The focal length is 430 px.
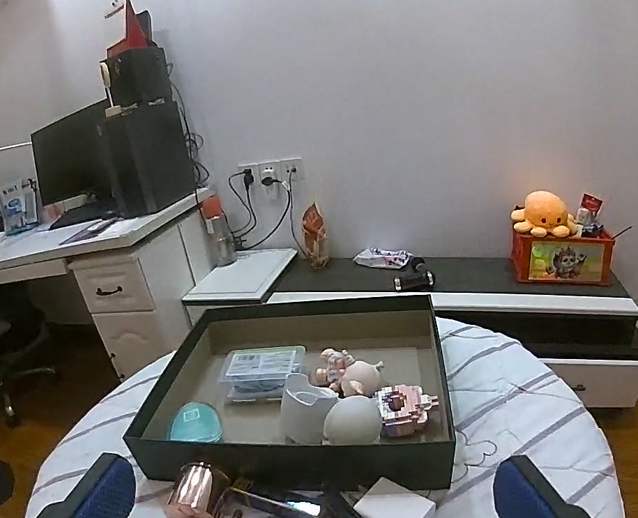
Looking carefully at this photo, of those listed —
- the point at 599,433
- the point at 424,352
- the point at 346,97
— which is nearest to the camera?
the point at 599,433

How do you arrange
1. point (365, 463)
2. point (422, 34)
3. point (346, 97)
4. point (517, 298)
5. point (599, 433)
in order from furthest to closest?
1. point (346, 97)
2. point (422, 34)
3. point (517, 298)
4. point (599, 433)
5. point (365, 463)

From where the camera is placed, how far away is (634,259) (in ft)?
4.281

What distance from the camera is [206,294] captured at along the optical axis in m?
1.411

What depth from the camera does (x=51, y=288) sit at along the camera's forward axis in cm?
214.4

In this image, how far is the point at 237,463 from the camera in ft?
1.019

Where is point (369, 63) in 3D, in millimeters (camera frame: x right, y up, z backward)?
(167, 665, -1341)

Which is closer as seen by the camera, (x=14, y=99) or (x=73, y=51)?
(x=73, y=51)

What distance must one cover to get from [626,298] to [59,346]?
8.798ft

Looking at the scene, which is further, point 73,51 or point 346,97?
point 73,51

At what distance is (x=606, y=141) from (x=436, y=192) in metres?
0.658

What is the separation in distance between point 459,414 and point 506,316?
884 millimetres

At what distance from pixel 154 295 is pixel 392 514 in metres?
1.164

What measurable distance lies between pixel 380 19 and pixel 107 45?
3.035 ft

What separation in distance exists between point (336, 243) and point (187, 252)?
545 mm

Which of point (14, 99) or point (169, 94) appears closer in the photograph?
point (169, 94)

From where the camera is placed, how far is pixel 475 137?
1345mm

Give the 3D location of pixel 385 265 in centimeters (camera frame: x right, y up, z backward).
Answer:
(22.9, -2.1, -147.3)

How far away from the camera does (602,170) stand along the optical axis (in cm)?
124.9

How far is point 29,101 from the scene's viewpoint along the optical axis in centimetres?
171.5

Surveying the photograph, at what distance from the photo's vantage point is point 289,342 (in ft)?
1.718

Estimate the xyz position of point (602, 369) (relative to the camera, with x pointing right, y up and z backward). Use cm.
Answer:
(85.3, -29.1, -105.7)

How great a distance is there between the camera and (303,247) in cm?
164.9
